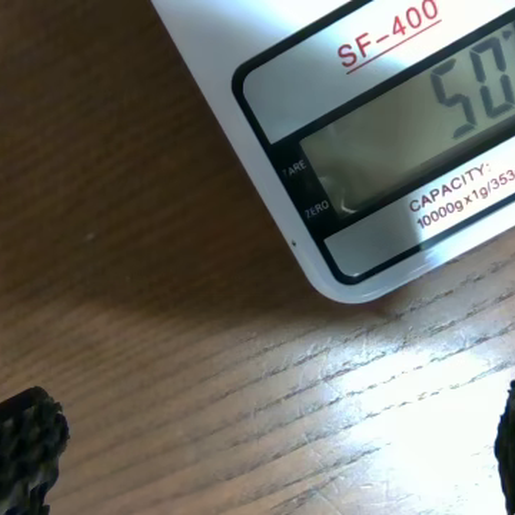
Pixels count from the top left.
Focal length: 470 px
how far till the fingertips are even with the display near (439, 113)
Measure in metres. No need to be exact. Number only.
0.04

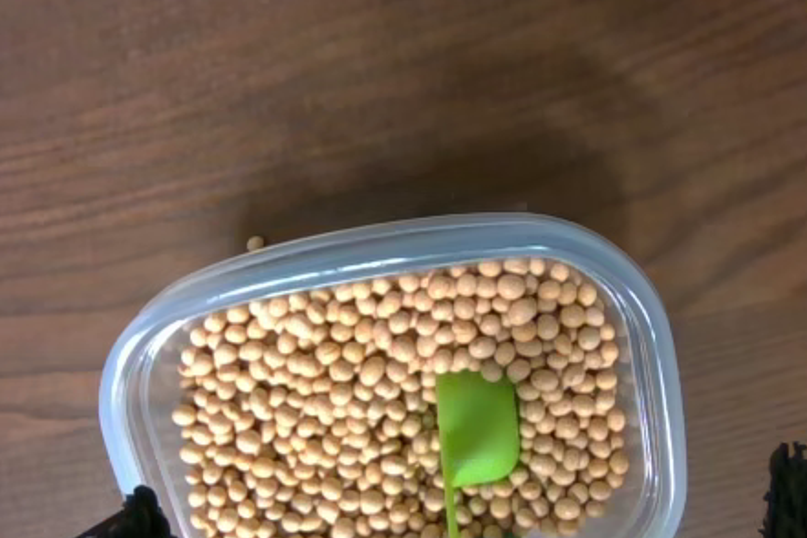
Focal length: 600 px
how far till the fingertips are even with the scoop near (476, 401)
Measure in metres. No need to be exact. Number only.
0.08

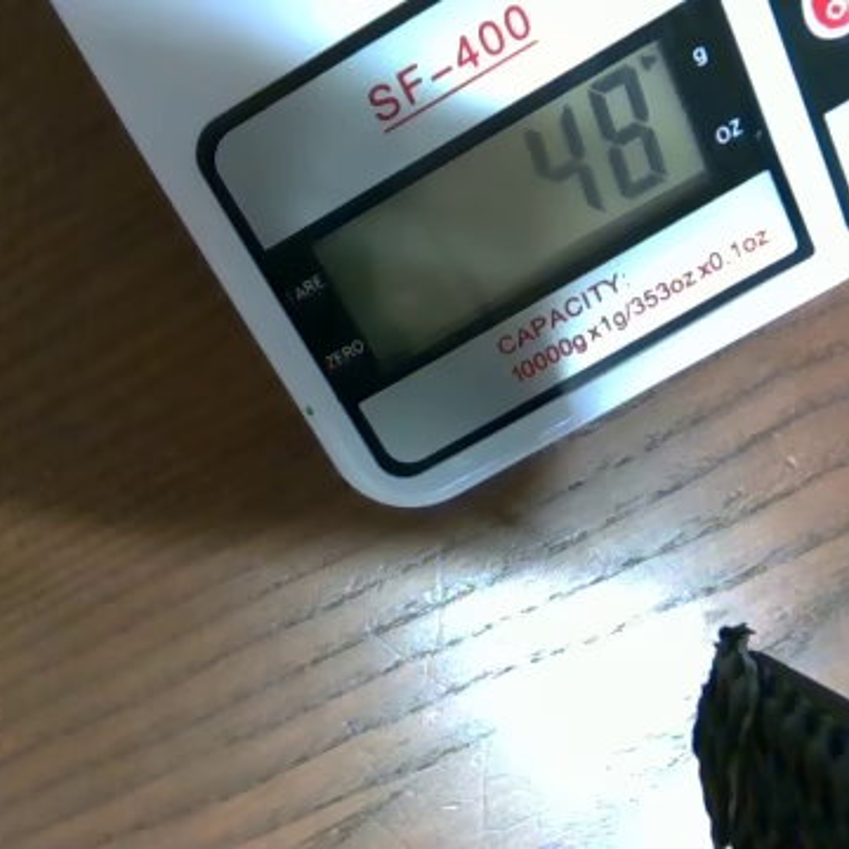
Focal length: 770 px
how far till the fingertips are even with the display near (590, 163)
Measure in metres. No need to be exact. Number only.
0.04

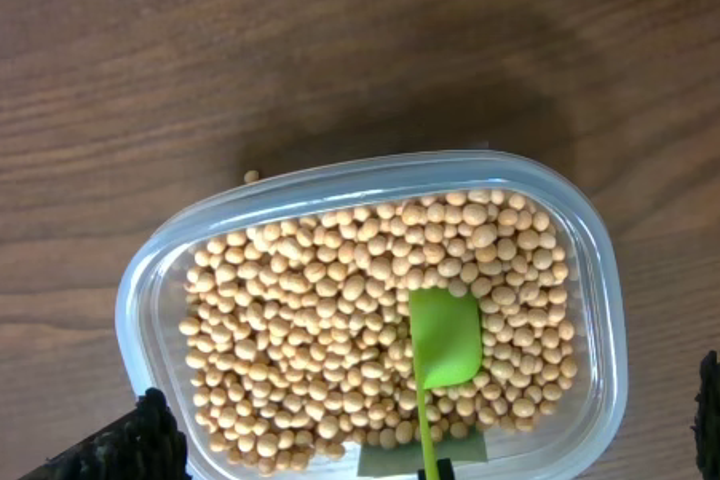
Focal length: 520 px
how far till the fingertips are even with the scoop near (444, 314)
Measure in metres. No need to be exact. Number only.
0.08

